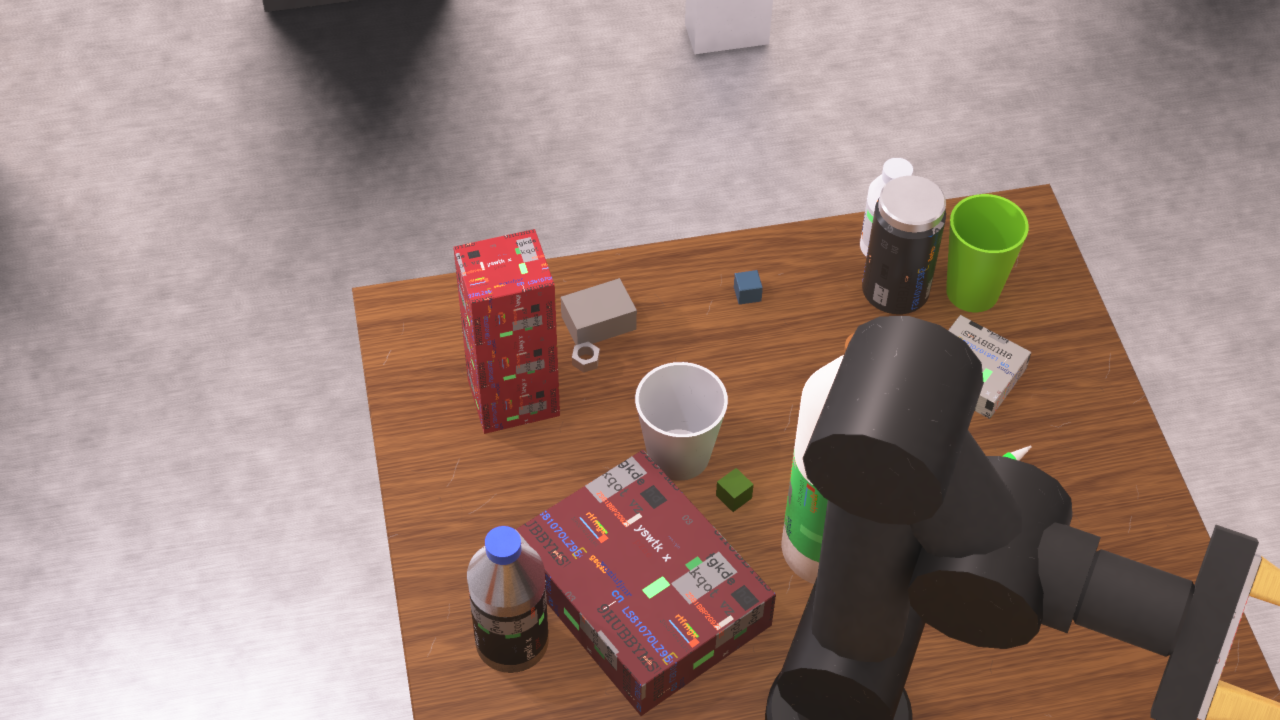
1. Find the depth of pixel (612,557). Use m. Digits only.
1.66
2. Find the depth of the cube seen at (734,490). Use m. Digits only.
1.75
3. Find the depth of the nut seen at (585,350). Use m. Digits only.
1.87
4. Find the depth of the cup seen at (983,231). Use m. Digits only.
1.89
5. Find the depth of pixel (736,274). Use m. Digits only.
1.91
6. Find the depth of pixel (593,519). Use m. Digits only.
1.69
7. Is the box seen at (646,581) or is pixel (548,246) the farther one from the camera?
pixel (548,246)
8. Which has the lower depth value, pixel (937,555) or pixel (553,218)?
pixel (937,555)
